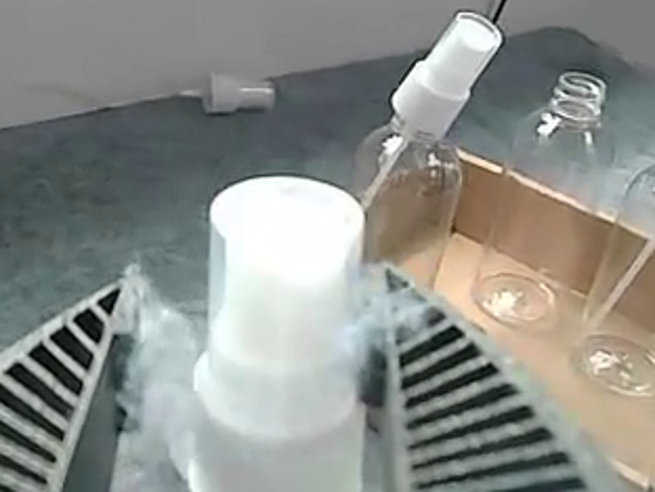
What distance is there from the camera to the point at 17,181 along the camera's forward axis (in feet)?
1.450

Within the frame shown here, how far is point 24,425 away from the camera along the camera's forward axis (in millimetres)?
99

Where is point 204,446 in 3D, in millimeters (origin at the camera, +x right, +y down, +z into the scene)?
(-15, 24, 117)

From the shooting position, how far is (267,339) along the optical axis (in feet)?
0.365

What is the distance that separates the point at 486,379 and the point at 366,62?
52.6 cm

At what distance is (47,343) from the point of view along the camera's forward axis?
0.111 metres

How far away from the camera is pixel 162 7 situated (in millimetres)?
534

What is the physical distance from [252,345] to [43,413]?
25 millimetres

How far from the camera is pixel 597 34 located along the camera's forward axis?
2.695 ft

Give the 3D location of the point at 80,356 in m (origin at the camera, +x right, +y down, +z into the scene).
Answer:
(-0.029, 0.013, 0.113)

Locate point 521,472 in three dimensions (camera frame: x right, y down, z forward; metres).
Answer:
(0.017, 0.020, 0.093)

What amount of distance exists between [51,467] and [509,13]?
2.247 feet

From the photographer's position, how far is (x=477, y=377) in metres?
0.104

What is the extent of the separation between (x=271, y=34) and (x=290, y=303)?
0.513 m

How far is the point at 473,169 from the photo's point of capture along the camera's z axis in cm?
45.2

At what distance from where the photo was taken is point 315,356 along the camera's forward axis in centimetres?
11.2

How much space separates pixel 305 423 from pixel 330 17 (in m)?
0.539
